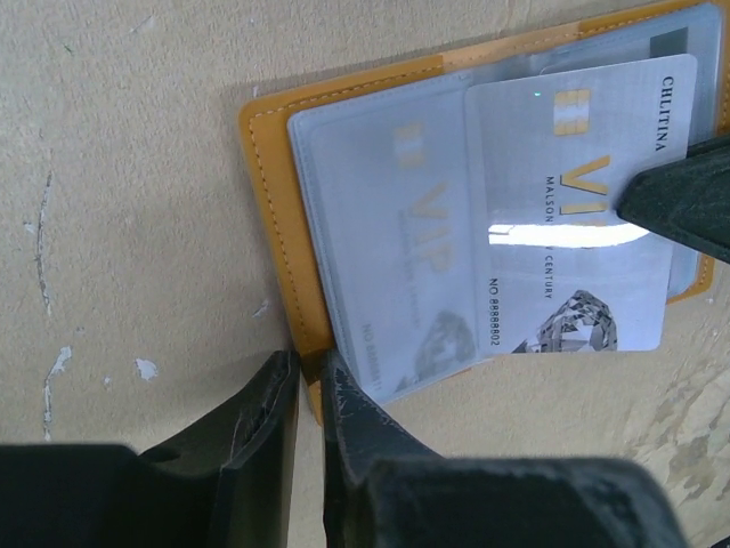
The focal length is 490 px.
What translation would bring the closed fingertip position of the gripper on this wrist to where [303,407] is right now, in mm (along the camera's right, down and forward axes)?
(-3, 17, 10)

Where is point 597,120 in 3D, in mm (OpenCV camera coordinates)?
(65, -43, 141)

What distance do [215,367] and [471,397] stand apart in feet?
0.313

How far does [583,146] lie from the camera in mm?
143

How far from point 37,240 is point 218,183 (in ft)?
0.150

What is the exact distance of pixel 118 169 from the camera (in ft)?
0.378

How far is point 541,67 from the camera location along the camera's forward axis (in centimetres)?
14.3

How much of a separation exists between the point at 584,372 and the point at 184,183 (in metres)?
0.168

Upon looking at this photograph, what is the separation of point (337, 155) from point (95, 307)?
7.4 centimetres

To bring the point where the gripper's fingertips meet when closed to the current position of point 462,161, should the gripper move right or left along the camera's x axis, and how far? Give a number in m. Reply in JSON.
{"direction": "right", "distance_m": 0.044}

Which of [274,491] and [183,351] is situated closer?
[274,491]

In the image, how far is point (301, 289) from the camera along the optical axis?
0.446ft

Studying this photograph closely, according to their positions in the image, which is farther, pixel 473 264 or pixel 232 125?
pixel 473 264

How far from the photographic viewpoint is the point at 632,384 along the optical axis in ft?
0.707

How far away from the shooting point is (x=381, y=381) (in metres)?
0.153

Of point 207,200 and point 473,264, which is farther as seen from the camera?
point 473,264

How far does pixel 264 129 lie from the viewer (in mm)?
119

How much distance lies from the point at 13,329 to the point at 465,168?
0.416 feet

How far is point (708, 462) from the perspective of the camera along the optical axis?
262 millimetres

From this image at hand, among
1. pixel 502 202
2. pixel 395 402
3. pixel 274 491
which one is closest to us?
pixel 274 491

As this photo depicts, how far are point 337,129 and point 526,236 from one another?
67 mm

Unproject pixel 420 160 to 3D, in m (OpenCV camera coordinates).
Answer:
(0.015, -0.030, 0.133)

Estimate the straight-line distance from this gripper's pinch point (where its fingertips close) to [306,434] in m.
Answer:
0.031

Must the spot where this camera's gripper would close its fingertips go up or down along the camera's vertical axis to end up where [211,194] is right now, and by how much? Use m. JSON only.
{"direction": "up", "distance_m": 0.047}

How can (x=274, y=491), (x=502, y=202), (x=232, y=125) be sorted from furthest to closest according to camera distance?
(x=502, y=202) > (x=232, y=125) > (x=274, y=491)

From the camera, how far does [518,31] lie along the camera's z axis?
0.141m

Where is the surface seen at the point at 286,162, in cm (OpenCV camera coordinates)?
(-2.0, -2.8, 12.3)
